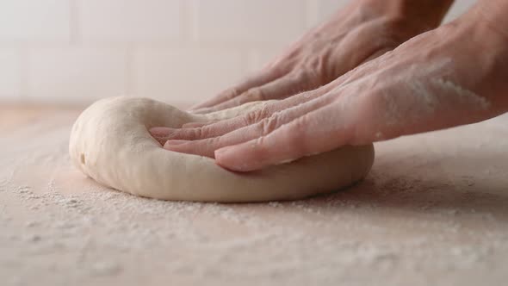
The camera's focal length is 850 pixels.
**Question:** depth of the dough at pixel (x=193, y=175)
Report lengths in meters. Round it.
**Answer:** 0.58 m or so.

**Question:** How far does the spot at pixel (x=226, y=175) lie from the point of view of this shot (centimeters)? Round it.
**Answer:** Roughly 58 cm.

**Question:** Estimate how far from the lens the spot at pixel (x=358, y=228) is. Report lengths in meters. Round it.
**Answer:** Approximately 0.54 m.

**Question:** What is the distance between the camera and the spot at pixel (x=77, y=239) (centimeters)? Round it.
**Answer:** Around 52 cm.

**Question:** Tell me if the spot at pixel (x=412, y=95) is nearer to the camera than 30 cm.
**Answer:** nope

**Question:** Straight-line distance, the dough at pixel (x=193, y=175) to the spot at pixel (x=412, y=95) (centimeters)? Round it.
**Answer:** About 16 cm apart.

